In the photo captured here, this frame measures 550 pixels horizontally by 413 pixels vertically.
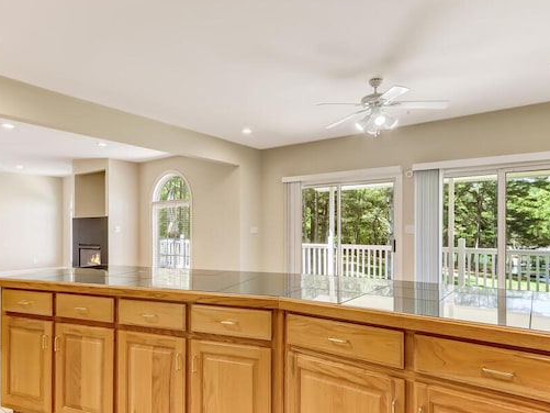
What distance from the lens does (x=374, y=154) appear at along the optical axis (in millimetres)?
5102

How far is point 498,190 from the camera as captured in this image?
4327 millimetres

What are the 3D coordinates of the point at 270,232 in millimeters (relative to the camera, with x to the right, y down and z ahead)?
(-82, 420, 5951)

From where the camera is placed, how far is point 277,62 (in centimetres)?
293

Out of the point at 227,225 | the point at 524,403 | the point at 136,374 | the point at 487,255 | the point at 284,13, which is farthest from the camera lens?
the point at 227,225

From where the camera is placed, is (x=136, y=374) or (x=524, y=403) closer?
(x=524, y=403)

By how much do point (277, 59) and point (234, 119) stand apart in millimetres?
1577

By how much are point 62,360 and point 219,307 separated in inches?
43.4

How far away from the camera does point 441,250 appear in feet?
15.1

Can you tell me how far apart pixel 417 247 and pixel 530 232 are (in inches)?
44.6

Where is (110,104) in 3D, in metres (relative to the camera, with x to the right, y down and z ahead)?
(-1.75, -1.07, 3.83)

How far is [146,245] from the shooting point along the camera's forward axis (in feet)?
23.9

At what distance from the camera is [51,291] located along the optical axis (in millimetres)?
2111

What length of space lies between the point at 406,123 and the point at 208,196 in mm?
3237

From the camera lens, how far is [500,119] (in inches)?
169

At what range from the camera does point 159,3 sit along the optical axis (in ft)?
7.03

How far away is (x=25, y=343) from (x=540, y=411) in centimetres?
259

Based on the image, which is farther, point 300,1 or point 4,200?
point 4,200

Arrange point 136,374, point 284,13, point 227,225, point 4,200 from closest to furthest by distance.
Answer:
1. point 136,374
2. point 284,13
3. point 227,225
4. point 4,200

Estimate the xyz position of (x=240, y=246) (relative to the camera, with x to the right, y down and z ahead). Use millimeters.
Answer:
(-535, 623, 5668)

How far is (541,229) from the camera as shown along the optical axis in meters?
4.14

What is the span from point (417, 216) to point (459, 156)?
0.83 meters

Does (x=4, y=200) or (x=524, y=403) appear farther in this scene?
(x=4, y=200)
